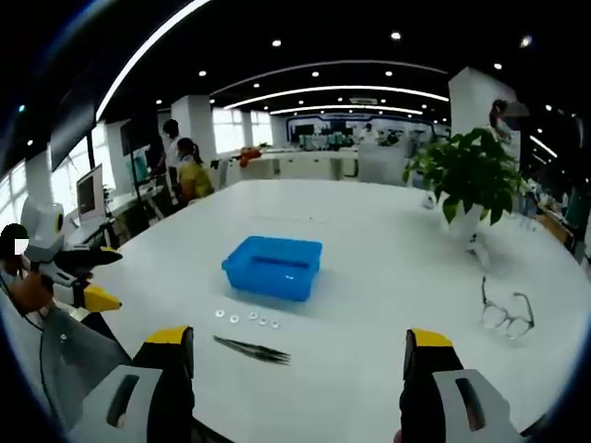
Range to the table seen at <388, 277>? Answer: Approximately 35.4 cm.
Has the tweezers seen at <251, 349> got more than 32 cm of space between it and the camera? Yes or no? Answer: No.
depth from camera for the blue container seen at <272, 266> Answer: Approximately 40.8 cm.
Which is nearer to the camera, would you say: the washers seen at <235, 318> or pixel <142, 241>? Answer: The washers seen at <235, 318>.
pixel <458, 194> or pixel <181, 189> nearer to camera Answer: Pixel <458, 194>.
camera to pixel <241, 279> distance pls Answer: Approximately 33.7 cm.
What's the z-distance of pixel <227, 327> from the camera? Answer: Approximately 27.4 cm.
